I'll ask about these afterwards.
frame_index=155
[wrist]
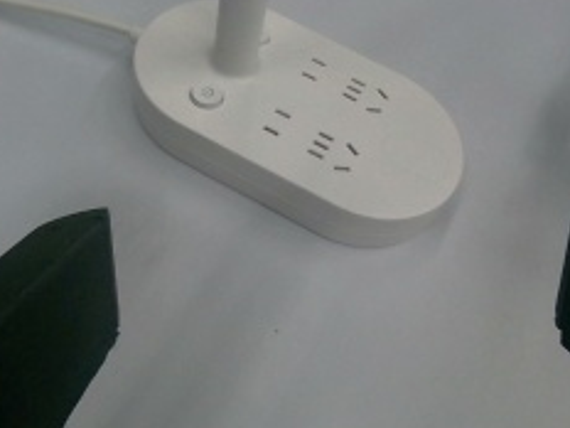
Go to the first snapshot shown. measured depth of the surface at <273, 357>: 9.2 inches
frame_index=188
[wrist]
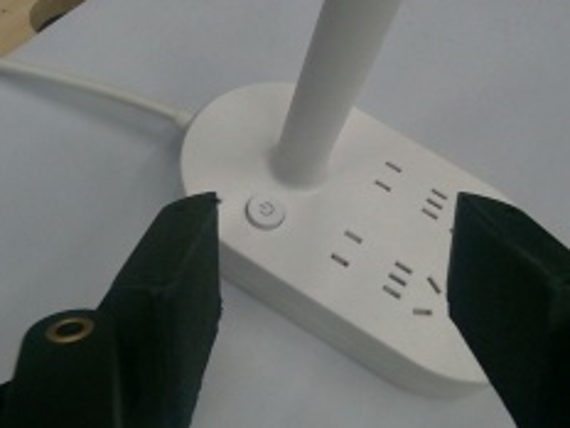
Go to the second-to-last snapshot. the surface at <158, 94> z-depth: 10.0 inches
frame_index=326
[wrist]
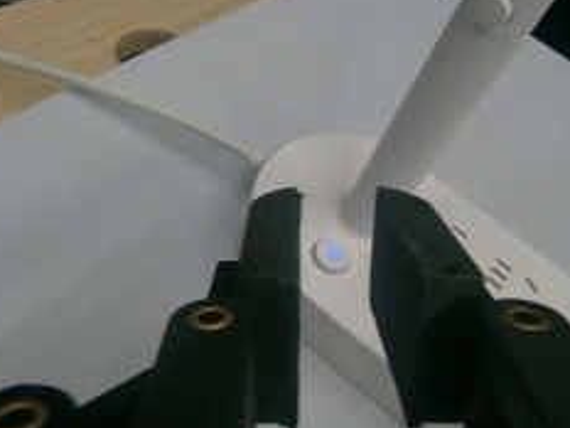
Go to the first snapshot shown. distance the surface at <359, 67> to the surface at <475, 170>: 3.6 inches
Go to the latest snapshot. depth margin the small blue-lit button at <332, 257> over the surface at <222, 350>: 5.9 inches
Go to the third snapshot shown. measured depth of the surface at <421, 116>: 6.9 inches
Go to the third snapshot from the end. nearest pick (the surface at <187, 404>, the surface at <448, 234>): The surface at <187, 404>
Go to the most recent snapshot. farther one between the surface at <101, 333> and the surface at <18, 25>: The surface at <18, 25>
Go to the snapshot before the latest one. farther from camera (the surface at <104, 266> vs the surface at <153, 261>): The surface at <104, 266>
